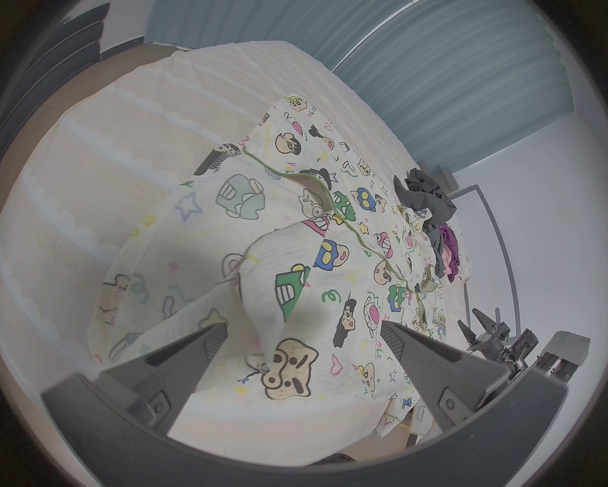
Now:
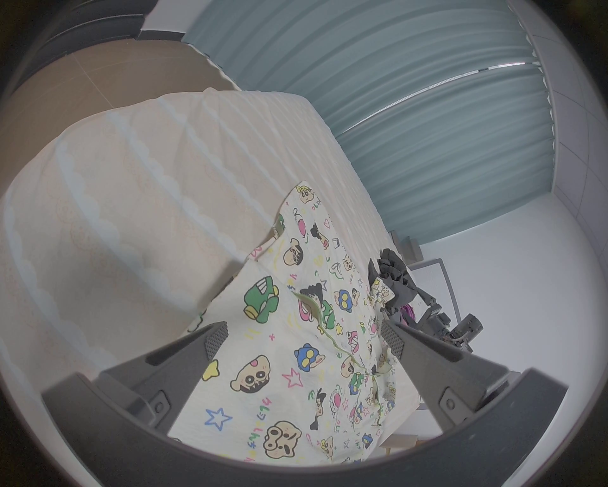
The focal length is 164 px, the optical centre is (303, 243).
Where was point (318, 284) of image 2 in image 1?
[324, 171]
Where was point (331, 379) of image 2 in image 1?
[361, 283]
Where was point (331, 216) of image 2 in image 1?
[333, 123]
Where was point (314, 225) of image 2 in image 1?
[313, 127]
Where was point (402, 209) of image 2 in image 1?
[425, 135]
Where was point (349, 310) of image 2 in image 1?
[373, 209]
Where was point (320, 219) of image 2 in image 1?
[320, 123]
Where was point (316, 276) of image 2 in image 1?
[320, 163]
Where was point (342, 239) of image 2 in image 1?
[352, 145]
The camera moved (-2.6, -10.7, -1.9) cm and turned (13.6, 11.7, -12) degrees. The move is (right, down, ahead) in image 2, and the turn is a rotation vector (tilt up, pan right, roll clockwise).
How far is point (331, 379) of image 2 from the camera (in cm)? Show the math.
Same point in image 1: (361, 283)
Lens distortion: too large to triangulate
Estimated depth ≈ 21.4 cm
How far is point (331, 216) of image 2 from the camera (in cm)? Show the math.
Same point in image 1: (333, 123)
Lens distortion: too large to triangulate
Estimated depth ≈ 42.3 cm
